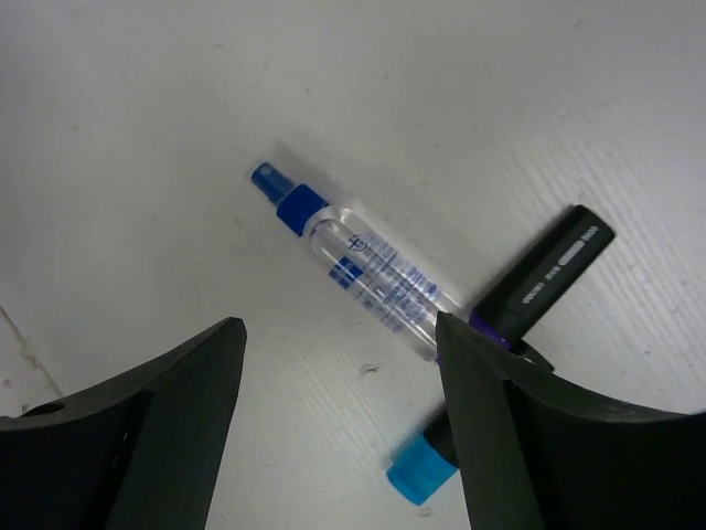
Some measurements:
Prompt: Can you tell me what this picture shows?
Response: A robot gripper's two dark fingers reach over a whitish surface where a clear bottle with a blue top lies beside a black marker-like object and a partly hidden black item with a bright blue end.

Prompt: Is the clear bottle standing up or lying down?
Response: It is lying on its side.

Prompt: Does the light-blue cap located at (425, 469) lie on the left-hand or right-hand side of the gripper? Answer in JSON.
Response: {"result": "right"}

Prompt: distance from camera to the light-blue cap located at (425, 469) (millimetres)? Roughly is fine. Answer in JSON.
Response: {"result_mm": 228}

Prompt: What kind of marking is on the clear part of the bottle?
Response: It has blue printed writing and blocks of blue on its transparent surface.

